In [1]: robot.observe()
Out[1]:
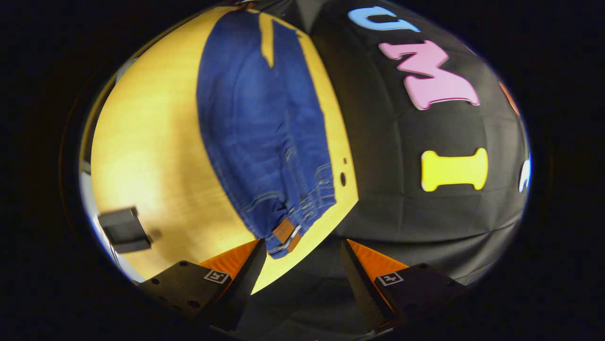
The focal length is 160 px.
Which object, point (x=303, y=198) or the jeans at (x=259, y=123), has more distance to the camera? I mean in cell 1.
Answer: point (x=303, y=198)
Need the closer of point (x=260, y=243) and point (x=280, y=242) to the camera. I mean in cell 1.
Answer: point (x=260, y=243)
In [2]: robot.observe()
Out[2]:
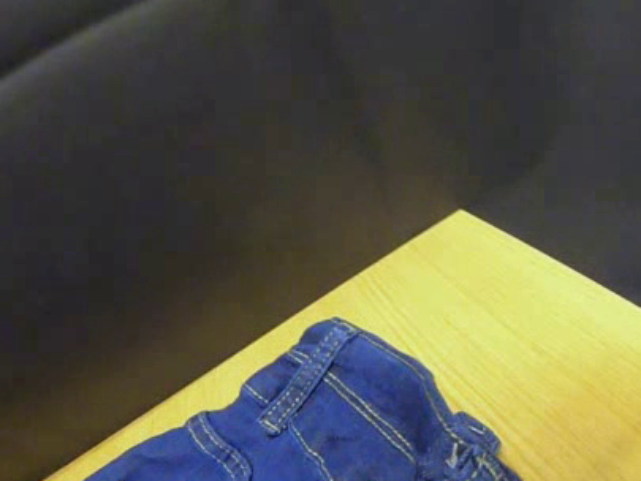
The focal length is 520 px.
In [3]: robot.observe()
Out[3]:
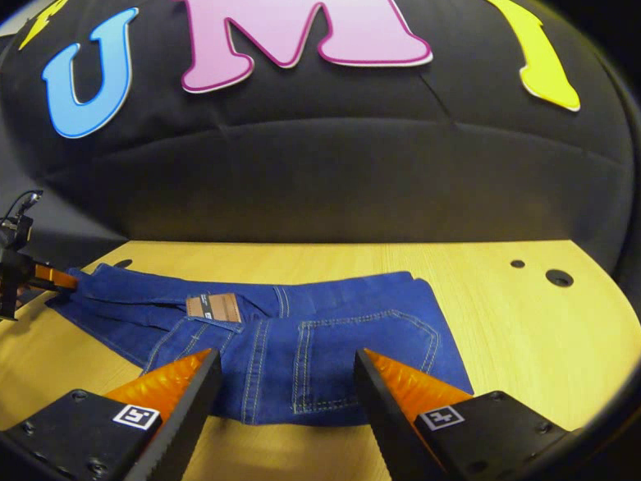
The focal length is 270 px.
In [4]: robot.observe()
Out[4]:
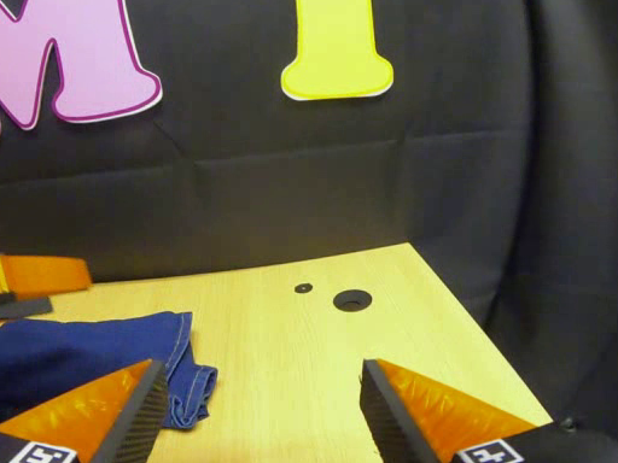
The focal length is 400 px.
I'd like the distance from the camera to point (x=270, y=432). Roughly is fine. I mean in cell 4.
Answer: 348mm
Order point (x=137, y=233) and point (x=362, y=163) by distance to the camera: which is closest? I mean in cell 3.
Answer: point (x=362, y=163)
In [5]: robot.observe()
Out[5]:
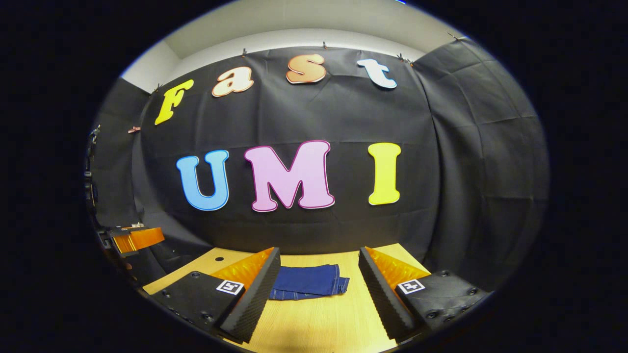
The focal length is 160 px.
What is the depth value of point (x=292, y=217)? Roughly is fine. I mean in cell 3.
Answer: 444mm
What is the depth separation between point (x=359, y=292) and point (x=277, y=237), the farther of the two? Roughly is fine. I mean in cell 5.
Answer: 273mm
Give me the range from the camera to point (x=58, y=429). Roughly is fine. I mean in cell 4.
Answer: 80mm
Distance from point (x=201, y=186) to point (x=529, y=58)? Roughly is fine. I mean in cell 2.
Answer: 234mm
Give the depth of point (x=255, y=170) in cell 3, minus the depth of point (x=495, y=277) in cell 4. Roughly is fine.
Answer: -370mm
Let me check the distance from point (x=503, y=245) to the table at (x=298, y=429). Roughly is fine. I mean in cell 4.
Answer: 569mm
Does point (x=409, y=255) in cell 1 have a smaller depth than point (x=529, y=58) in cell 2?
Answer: nope
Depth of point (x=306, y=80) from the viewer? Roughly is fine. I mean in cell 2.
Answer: 273mm
